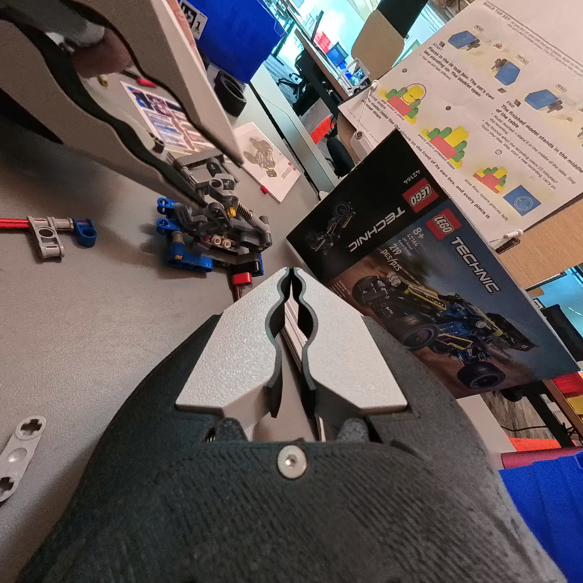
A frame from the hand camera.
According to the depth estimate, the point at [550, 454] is 344 mm from the camera.
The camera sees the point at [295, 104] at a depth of 2156 mm.
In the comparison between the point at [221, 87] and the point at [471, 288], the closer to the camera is the point at [471, 288].
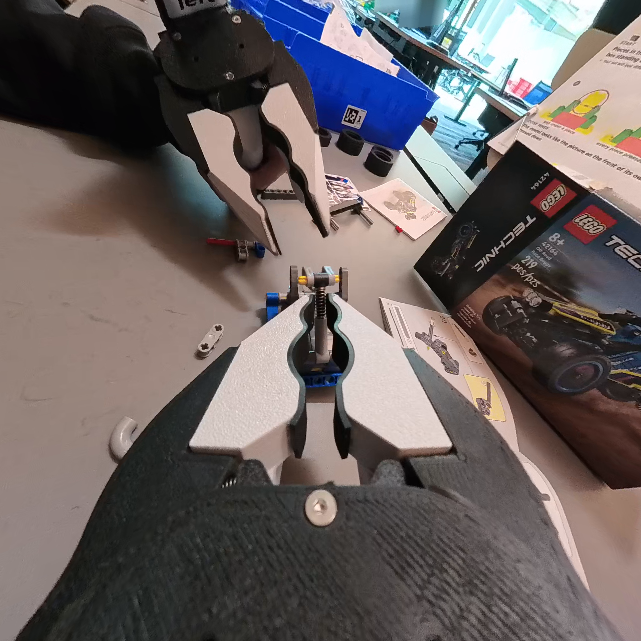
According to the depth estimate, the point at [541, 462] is 216 mm from the camera.
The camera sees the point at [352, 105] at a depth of 465 mm.
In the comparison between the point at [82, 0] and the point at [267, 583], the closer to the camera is the point at [267, 583].
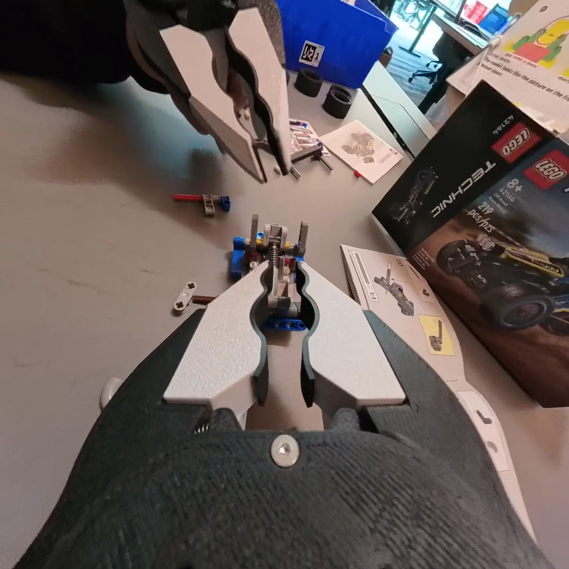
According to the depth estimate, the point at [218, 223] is 213 mm from the camera.
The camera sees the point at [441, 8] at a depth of 3334 mm.
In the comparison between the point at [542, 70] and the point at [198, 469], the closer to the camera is the point at [198, 469].
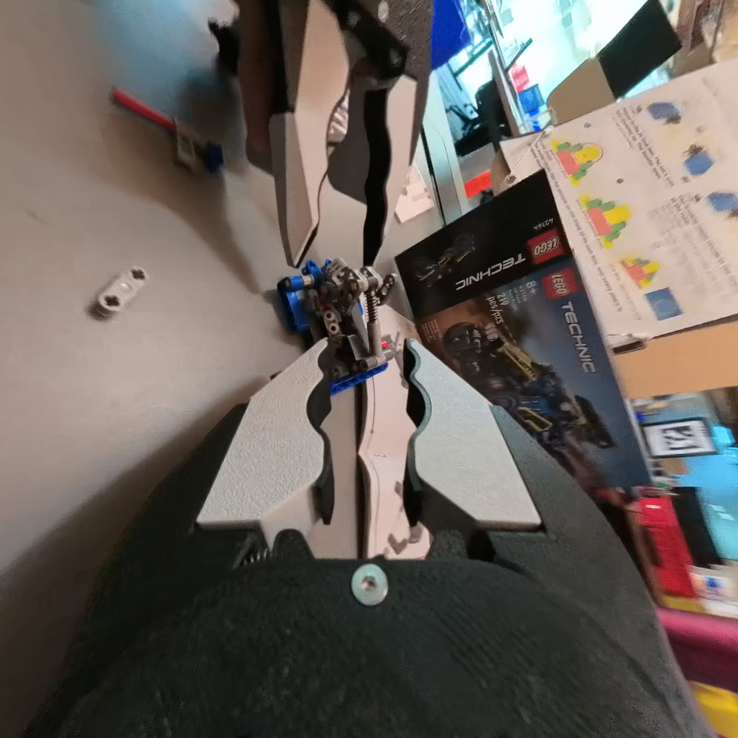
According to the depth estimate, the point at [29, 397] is 100 mm from the camera.
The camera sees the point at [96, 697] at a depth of 39 mm.
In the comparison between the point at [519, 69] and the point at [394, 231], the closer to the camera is the point at [394, 231].
